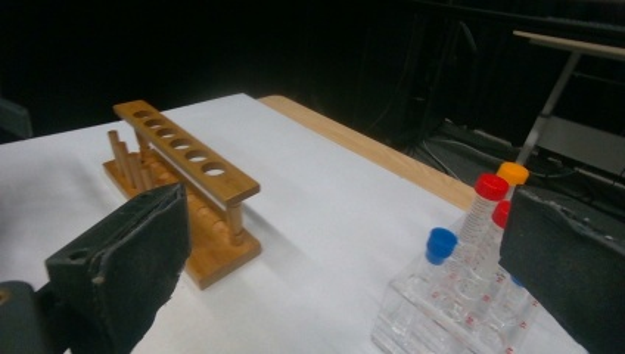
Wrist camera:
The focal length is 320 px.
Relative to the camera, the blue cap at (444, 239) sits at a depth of 19.2 cm.
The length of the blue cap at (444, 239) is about 2.1 cm.
